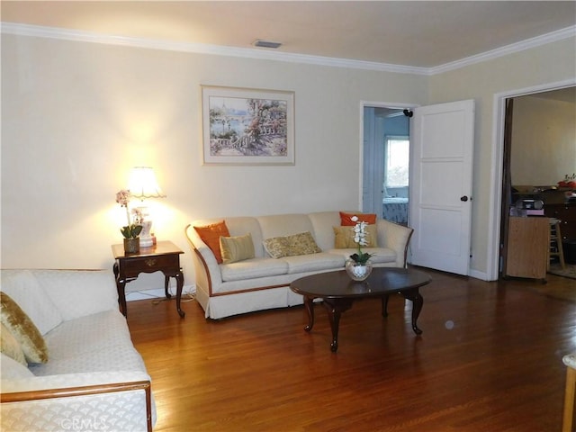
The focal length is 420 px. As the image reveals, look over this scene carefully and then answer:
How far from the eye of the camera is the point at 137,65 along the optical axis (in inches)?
168

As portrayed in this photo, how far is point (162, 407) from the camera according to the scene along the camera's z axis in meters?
2.40

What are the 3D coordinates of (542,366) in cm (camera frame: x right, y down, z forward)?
(172, 102, 287)

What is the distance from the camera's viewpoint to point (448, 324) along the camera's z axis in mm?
3670

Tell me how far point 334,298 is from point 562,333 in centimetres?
198

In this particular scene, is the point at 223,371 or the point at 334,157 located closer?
the point at 223,371

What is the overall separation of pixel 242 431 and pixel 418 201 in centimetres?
434

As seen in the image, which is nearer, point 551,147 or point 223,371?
point 223,371

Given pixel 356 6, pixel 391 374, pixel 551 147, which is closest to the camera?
pixel 391 374

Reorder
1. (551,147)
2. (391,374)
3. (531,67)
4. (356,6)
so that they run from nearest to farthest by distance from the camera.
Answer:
(391,374) < (356,6) < (531,67) < (551,147)

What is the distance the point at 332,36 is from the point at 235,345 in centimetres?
308

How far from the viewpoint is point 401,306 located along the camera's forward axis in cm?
419

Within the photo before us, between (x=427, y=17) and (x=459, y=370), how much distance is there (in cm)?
292

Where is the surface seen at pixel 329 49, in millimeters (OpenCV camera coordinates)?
(468, -1858, 4746)

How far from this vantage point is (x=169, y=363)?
2.97 metres

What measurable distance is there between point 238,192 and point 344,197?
1433 mm

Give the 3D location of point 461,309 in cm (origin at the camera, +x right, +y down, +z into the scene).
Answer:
(167, 90, 409)

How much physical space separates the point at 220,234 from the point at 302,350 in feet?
5.13

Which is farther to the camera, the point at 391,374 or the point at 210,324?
the point at 210,324

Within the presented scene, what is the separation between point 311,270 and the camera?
4211mm

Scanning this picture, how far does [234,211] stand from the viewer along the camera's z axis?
4.82m

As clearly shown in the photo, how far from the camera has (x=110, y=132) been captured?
13.9 feet

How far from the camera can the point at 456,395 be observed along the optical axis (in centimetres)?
251
